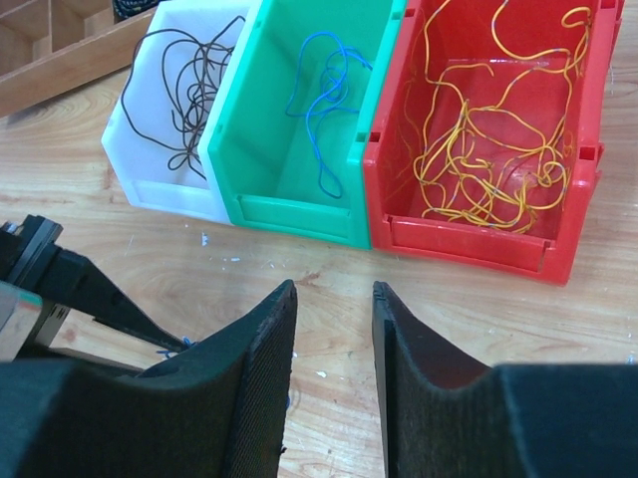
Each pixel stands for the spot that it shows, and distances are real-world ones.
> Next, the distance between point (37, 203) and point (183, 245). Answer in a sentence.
The distance is about 245 mm.
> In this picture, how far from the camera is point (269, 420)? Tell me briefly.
Around 91 mm.
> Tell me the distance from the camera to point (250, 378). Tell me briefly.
Approximately 77 mm.
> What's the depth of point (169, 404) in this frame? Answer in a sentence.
I'd say 48 mm.
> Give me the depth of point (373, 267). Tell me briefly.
Around 314 mm.
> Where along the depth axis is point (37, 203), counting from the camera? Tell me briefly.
528 mm from the camera.
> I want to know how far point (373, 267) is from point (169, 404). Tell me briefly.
Somewhere around 272 mm.
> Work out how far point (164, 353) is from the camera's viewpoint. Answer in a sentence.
Point (164, 353) sits about 377 mm away.
